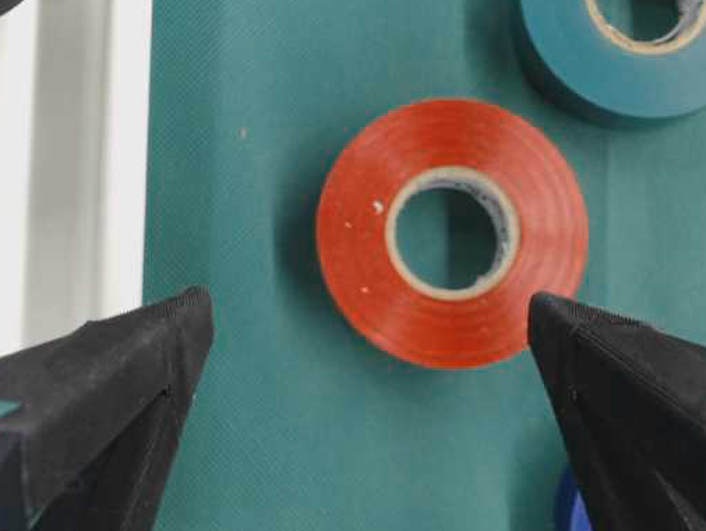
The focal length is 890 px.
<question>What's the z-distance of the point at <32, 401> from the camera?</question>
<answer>About 10.6 cm from the camera.</answer>
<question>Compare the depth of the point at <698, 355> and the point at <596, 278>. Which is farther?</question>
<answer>The point at <596, 278> is farther.</answer>
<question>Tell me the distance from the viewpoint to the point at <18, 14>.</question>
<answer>I'd estimate 25.7 cm.</answer>
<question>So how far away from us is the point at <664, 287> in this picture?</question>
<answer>26.2 cm or so.</answer>
